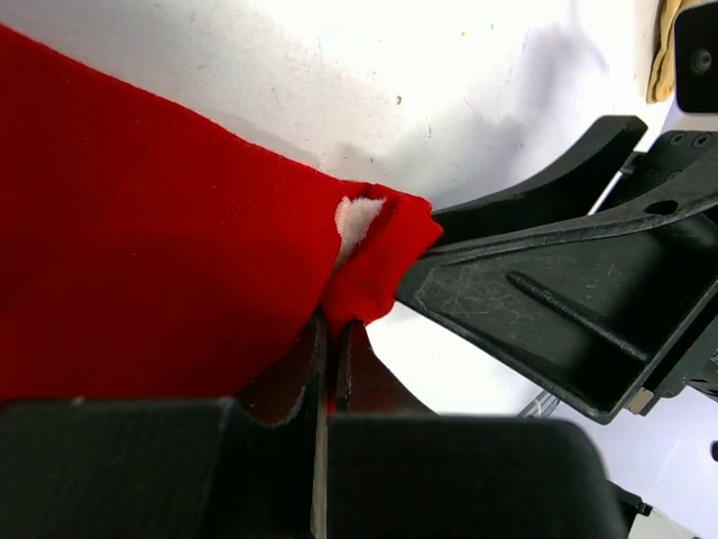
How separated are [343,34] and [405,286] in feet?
0.241

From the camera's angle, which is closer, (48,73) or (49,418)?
(49,418)

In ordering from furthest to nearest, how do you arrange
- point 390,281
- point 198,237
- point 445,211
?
point 445,211 → point 390,281 → point 198,237

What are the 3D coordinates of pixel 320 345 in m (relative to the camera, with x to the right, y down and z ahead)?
(-0.009, 0.019, 0.113)

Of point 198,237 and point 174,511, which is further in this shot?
point 198,237

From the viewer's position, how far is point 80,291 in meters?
0.091

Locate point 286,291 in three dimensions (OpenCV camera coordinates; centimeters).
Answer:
(-2.0, 0.5, 12.7)

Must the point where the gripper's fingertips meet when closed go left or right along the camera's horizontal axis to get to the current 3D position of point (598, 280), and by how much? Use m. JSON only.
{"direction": "right", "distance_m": 0.080}

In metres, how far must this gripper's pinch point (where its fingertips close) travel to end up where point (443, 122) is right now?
0.092

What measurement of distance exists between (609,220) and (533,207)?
0.048 metres

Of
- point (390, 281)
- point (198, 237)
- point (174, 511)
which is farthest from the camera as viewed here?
point (390, 281)

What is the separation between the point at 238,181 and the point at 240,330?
0.042 m

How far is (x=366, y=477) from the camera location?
1.20 inches

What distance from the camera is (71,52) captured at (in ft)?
0.255

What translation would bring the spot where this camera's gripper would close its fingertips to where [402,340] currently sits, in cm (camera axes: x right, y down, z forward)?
(2.8, 1.6, 7.0)

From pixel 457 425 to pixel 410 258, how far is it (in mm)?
99

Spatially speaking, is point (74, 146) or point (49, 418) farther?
point (74, 146)

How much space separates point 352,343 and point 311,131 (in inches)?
2.41

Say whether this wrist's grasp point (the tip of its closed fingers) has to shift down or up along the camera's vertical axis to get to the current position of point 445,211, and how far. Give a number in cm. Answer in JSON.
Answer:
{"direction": "up", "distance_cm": 4.1}

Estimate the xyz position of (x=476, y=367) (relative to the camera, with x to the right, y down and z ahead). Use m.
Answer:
(0.089, 0.072, 0.330)

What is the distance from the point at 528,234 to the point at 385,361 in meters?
0.108

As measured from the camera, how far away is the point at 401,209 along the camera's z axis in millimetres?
137

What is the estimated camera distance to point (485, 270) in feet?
0.421

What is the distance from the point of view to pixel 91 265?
0.091 meters

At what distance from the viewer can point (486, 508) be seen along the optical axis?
0.029m

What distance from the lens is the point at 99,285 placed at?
0.094 meters

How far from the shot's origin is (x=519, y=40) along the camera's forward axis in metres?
0.201
